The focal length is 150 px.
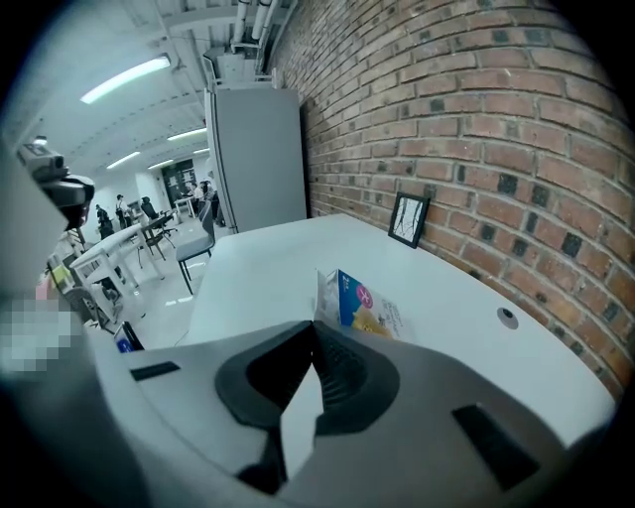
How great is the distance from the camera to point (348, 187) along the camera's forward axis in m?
0.68

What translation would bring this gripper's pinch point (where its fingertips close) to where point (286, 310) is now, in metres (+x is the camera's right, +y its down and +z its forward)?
(-0.048, 0.055, 0.149)

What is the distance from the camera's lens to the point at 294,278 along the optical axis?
1.089ft

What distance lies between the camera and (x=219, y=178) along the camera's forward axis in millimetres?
735

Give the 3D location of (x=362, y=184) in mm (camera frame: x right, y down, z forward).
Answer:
(193, -278, 591)

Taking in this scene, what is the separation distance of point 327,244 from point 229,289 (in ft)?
0.99

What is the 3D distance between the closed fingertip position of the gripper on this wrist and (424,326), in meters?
0.22

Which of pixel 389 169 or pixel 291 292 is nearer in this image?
pixel 291 292

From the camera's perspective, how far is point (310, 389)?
14.3 cm

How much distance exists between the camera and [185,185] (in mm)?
3502

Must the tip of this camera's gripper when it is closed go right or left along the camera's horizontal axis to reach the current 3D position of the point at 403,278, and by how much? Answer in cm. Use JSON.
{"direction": "right", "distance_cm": 20.2}

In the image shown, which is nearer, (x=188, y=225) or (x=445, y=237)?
(x=445, y=237)

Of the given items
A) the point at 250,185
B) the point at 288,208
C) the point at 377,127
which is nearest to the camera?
the point at 377,127

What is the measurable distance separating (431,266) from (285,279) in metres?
0.37

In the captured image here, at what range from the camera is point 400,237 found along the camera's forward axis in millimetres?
457

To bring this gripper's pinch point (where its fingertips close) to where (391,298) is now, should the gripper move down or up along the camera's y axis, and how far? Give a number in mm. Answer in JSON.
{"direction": "down", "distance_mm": 39}

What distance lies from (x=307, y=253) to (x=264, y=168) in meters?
0.71

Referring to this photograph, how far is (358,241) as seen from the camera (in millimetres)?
479

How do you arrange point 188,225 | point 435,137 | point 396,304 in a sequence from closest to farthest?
point 396,304 → point 435,137 → point 188,225

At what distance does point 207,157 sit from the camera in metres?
3.52

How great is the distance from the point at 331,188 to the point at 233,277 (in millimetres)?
692

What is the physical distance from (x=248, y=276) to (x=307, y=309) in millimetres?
177

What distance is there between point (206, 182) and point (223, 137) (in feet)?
15.02

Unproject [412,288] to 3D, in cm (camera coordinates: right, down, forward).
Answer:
(19.9, 8.0, 28.0)

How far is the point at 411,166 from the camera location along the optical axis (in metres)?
0.38

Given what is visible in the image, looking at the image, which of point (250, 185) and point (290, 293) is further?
point (250, 185)

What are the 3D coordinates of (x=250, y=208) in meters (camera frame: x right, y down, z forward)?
(-0.419, -0.260, 0.891)
